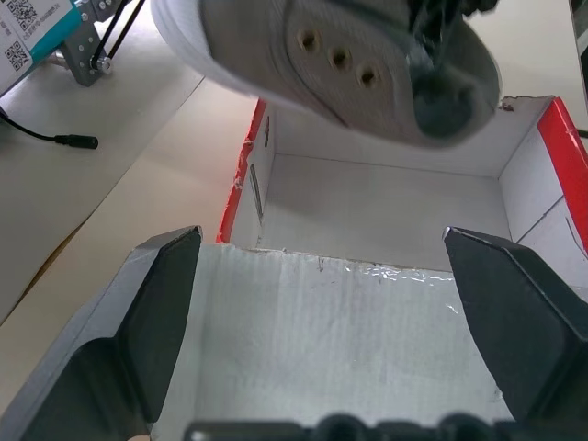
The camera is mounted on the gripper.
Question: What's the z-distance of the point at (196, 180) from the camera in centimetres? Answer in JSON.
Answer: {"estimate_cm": 30.0}

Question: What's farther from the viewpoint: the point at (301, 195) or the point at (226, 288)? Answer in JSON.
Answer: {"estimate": "point at (301, 195)"}

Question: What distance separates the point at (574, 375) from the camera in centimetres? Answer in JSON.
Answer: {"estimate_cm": 6.0}

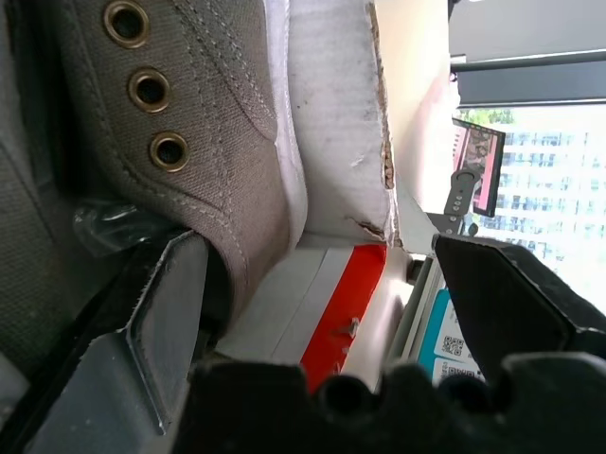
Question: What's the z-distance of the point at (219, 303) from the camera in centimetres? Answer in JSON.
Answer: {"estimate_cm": 10.9}

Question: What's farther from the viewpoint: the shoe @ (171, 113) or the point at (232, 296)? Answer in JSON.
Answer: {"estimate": "point at (232, 296)"}

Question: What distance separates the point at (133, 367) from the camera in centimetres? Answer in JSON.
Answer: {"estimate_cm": 6.0}

